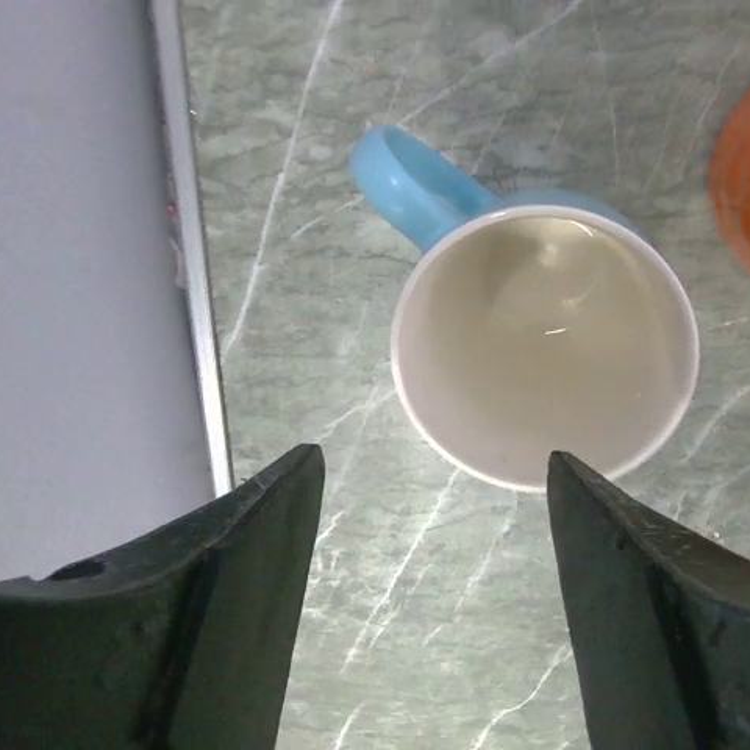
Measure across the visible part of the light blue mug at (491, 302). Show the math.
Real size ≈ 7.2 cm
Edge pixels: (393, 322), (669, 267)
Size in pixels = √((669 − 393)² + (322 − 267)²) = 281 px
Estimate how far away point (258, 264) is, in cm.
27.9
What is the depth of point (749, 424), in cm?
27.1
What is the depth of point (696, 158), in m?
0.232
